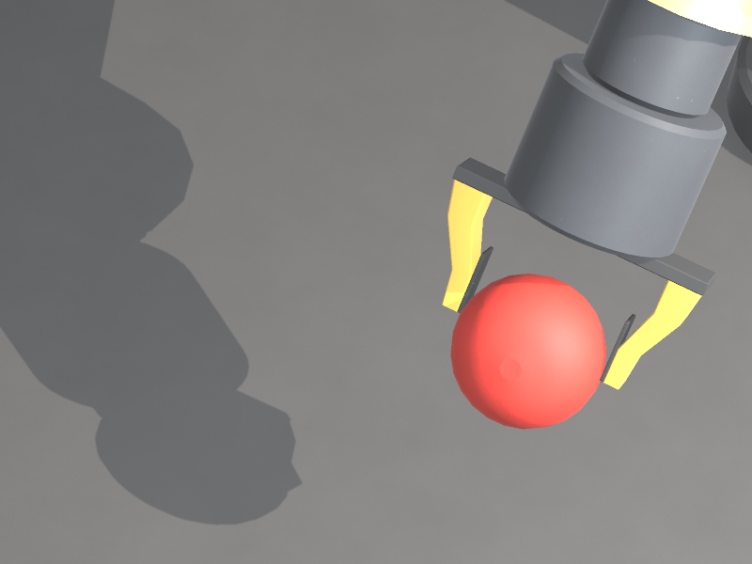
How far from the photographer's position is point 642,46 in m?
1.08

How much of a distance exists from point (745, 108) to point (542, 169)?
391 millimetres

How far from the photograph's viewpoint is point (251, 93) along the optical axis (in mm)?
1463

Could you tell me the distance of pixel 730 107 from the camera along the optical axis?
148.5cm

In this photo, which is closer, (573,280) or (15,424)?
(15,424)

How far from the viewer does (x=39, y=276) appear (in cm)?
135.9

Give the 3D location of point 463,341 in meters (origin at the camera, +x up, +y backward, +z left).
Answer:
(-0.025, -1.132, -0.037)

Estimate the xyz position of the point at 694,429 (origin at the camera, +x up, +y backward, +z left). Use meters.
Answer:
(-0.073, -1.342, -0.158)

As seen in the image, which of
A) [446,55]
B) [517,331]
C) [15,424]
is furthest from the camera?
[446,55]

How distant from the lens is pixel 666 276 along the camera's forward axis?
111.7cm

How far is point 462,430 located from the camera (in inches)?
52.12

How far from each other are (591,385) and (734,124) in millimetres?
386

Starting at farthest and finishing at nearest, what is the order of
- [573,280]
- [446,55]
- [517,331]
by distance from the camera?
1. [446,55]
2. [573,280]
3. [517,331]

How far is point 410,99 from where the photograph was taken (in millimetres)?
1474

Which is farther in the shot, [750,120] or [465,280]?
[750,120]

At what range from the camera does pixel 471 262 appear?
1.14 m

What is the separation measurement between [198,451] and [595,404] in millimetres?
202

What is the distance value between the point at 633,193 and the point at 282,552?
28.1 centimetres

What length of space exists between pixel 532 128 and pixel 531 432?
10.17 inches

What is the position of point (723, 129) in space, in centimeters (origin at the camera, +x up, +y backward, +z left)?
(6.3, -110.9, -14.3)

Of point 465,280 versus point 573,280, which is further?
point 573,280

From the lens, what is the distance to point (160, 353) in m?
1.33

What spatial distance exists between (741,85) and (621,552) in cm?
30.8
